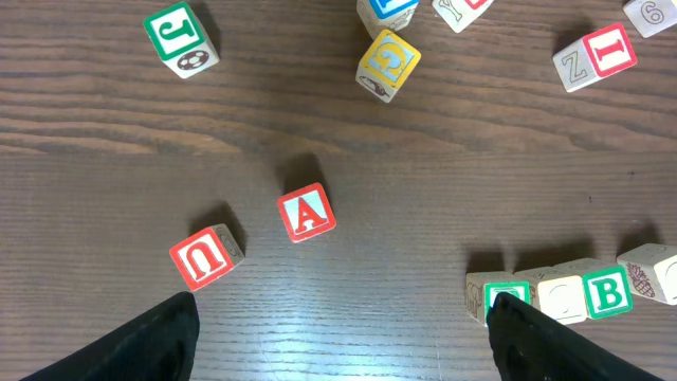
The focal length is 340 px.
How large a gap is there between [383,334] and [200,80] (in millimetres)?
222

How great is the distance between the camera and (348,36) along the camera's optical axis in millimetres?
249

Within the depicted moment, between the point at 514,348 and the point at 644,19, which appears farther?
the point at 644,19

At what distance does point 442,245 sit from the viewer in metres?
0.25

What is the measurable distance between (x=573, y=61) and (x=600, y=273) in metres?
0.14

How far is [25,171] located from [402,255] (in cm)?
26.9

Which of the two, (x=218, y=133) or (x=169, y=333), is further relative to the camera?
(x=218, y=133)

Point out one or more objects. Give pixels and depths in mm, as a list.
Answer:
- cube (308, 212): 213 mm

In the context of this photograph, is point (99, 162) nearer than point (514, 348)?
No

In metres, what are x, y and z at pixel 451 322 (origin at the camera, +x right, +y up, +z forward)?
(0.079, -0.094, 0.246)

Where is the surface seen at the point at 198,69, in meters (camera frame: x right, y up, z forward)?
(-0.100, 0.085, 0.238)

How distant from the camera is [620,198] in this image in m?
0.25

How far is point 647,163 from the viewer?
256 millimetres

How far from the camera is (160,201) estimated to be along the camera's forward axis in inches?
9.41

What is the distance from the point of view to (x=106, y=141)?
0.782ft

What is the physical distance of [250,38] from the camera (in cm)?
24.5

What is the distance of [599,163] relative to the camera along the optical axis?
254 millimetres

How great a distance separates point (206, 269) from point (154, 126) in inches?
4.33
